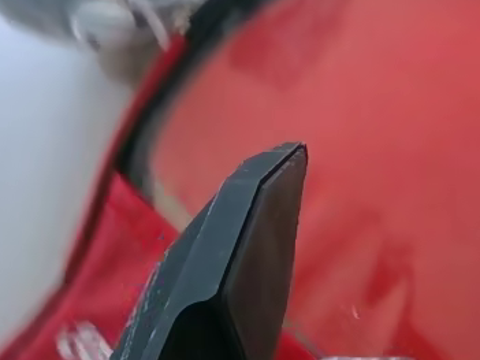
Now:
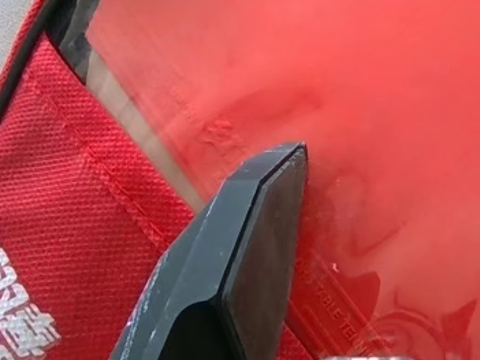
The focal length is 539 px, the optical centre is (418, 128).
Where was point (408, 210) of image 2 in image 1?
[410, 254]
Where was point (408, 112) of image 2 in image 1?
[402, 182]
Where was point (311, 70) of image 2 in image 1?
[326, 160]
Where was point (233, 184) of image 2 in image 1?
on the gripper
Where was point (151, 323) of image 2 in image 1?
on the gripper
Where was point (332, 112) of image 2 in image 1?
[345, 189]
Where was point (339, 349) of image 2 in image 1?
out of view
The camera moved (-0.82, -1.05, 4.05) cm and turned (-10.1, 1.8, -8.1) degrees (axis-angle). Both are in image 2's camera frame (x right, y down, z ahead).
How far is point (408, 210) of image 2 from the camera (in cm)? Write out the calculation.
Match in image 1: (410, 254)
Lens distortion: small
Without the rotation = (410, 254) rotated by (10.1, -1.8, 8.1) degrees = (383, 154)
Parallax in y = 154 − 210 = -56 px
Pixels from centre = 154 − 128 = 26 px
Depth = (focal length × move down − pixels from centre × move ahead) ÷ parallax = (539 × (-1.05) − 26 × 4.05) ÷ (-56) = (-565.95 − 105.3) ÷ (-56) = -671.25 ÷ (-56) = 12.0 cm
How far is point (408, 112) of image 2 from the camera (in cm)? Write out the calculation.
Match in image 1: (402, 182)
Lens distortion: small
Without the rotation = (402, 182) rotated by (10.1, -1.8, 8.1) degrees = (384, 83)
Parallax in y = 83 − 112 = -29 px
Pixels from centre = 83 − 128 = -45 px
Depth = (focal length × move down − pixels from centre × move ahead) ÷ parallax = (539 × (-1.05) − (-45) × 4.05) ÷ (-29) = (-565.95 − (-182.25)) ÷ (-29) = -383.7 ÷ (-29) = 13.2 cm
